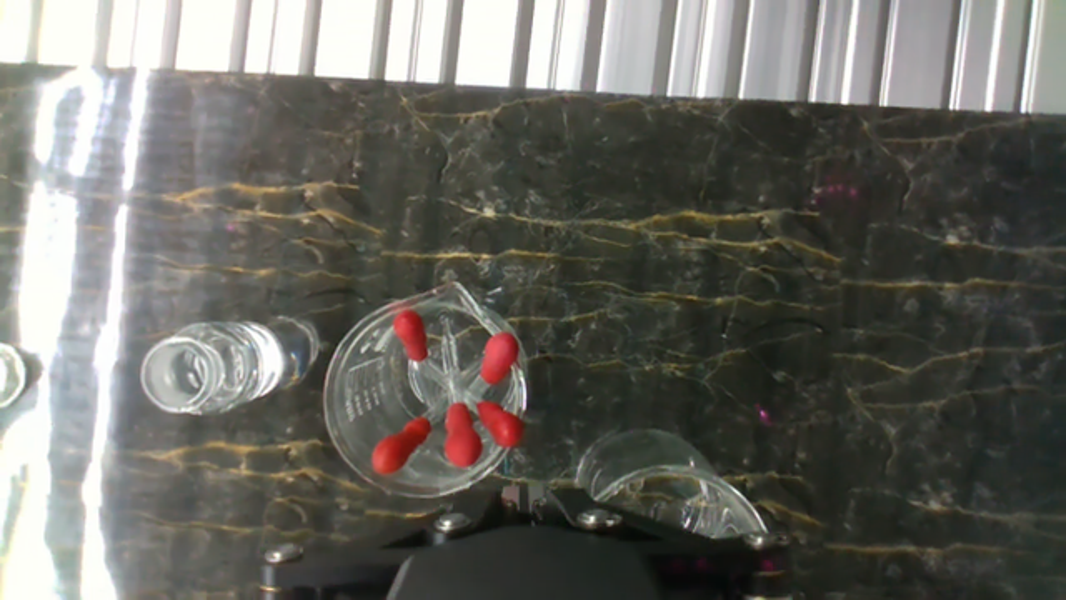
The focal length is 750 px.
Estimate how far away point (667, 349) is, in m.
0.42
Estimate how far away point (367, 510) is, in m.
0.43
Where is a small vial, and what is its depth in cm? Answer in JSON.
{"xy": [220, 364], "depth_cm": 36.2}
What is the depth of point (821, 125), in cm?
41.8
